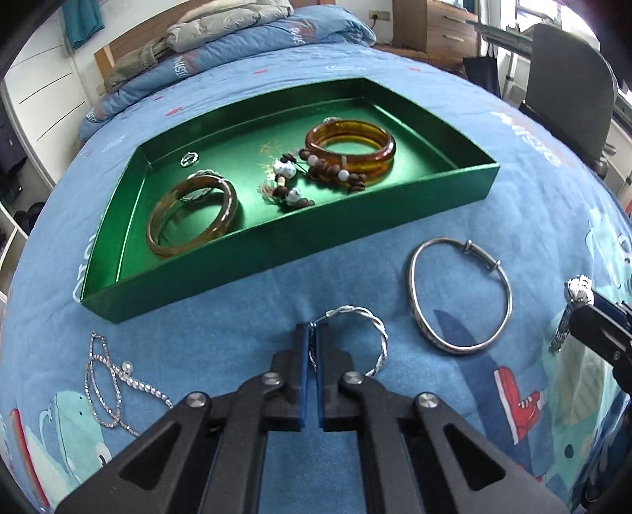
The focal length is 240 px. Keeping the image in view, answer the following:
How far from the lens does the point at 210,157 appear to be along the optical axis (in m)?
0.215

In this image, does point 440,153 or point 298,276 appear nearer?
point 298,276

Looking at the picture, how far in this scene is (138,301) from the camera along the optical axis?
0.387 feet

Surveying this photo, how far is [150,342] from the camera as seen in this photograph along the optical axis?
0.392ft

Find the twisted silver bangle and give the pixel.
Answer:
(379, 336)

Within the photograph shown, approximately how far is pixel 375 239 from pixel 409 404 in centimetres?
9.5

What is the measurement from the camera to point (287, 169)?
16.6cm

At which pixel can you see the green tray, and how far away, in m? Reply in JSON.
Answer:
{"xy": [277, 253], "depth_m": 0.127}

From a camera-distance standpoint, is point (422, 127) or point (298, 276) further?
point (422, 127)

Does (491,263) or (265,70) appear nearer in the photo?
(491,263)

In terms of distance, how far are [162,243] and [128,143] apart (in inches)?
14.87

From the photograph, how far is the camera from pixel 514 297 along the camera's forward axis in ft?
0.357

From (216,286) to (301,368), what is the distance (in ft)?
0.245

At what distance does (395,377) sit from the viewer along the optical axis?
99mm

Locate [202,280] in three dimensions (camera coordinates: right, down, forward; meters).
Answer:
(-0.061, 0.008, 0.124)

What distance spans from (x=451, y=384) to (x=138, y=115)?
2.934 feet

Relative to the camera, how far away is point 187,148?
23.6 cm

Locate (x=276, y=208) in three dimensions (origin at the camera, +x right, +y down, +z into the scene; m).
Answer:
(-0.025, -0.039, 0.161)

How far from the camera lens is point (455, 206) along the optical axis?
0.144 m
